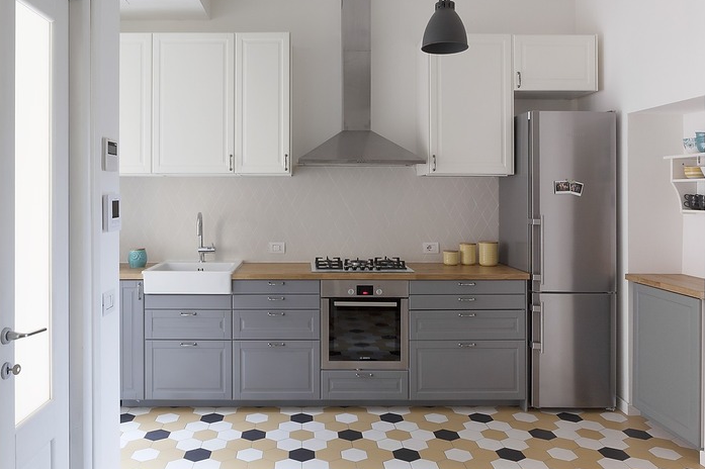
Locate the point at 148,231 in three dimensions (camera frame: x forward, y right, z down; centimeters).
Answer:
(440, -155, -2)

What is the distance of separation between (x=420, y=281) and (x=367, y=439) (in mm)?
1057

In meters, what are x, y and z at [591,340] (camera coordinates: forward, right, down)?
(3.82, 1.57, 0.70)

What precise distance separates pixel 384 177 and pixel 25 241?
3.01 meters

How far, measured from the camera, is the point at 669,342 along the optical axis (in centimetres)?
330

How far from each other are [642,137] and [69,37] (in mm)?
3329

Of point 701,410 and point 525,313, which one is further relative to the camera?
point 525,313

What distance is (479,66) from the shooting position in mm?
4063

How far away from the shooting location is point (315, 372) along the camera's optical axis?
3815 millimetres

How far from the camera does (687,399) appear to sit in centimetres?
313

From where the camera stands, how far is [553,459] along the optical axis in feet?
10.2

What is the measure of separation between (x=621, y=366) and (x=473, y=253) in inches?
48.8

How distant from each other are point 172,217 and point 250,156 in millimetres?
879

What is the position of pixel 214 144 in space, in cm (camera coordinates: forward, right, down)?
(400, -95, -62)

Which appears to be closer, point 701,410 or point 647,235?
point 701,410

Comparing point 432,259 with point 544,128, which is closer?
point 544,128

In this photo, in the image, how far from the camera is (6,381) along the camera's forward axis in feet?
5.14

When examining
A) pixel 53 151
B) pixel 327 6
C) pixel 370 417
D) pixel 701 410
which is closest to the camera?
pixel 53 151

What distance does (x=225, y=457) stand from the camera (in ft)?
10.2

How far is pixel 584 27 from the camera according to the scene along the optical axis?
14.3 ft

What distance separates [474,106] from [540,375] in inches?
74.1

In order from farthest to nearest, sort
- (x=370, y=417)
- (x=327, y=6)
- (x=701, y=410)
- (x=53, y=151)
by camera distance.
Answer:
1. (x=327, y=6)
2. (x=370, y=417)
3. (x=701, y=410)
4. (x=53, y=151)

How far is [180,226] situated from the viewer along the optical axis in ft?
14.5
